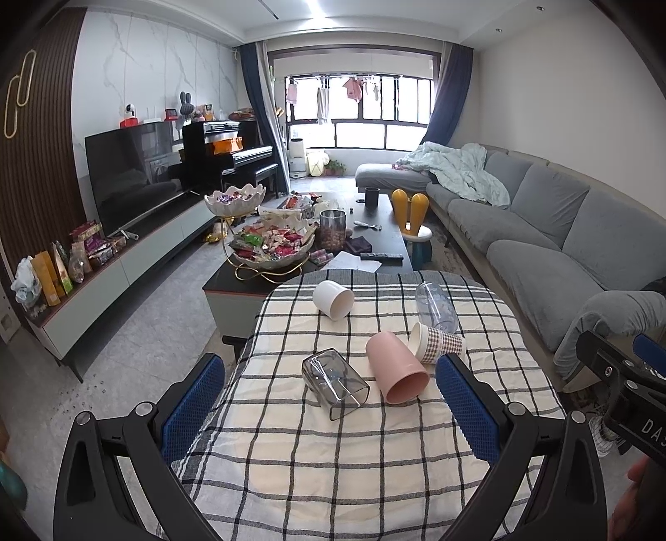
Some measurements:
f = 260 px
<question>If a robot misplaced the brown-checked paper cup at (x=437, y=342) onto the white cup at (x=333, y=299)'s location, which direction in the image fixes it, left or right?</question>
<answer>right</answer>
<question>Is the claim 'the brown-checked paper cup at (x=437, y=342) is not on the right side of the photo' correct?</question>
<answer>no</answer>
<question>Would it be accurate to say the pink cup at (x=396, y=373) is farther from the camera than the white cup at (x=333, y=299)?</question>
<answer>no</answer>
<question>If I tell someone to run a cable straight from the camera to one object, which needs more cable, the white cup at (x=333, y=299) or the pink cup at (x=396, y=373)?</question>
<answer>the white cup</answer>
